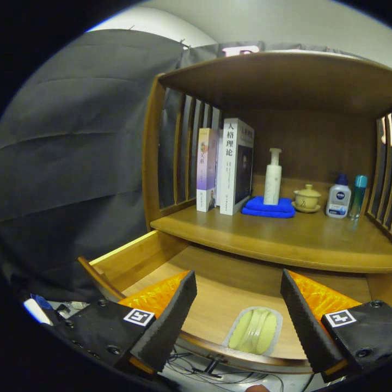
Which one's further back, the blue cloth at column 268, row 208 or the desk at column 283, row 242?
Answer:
the blue cloth
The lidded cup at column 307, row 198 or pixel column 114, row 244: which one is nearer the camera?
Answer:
the lidded cup at column 307, row 198
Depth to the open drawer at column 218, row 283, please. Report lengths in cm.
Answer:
30.4 centimeters
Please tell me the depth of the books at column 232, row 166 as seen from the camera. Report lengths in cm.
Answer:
40.3 centimeters
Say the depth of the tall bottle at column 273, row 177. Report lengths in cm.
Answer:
43.8 centimeters
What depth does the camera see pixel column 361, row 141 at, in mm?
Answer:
339 millimeters
